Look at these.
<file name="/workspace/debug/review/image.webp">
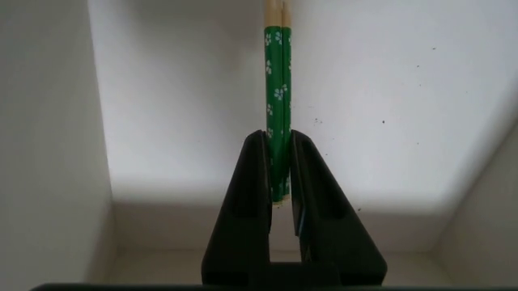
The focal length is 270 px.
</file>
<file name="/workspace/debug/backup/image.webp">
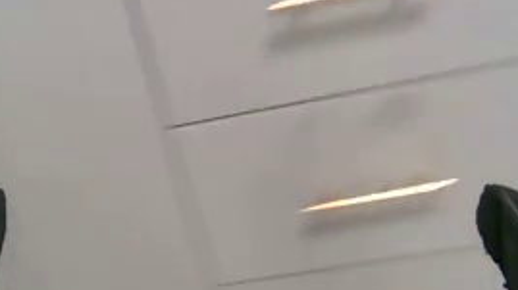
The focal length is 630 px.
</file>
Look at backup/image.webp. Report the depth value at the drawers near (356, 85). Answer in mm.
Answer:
642mm
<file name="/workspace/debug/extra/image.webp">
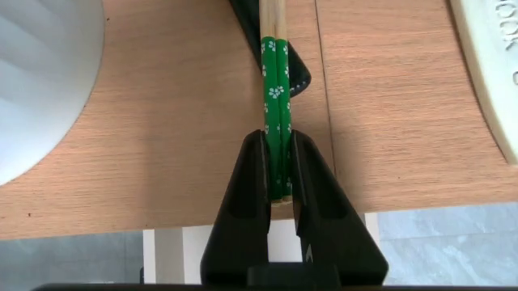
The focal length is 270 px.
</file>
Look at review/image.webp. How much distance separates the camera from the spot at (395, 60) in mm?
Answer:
185mm
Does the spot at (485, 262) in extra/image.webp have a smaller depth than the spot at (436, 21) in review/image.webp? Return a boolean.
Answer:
False
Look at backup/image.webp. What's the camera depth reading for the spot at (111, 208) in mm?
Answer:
693mm
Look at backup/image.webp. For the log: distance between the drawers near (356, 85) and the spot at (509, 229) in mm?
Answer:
523mm
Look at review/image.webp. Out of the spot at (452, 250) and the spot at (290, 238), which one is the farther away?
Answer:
The spot at (452, 250)
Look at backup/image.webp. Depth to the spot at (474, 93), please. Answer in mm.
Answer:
656mm
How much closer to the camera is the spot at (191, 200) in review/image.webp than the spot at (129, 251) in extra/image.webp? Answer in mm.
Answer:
648mm
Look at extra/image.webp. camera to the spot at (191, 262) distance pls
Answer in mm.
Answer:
517mm
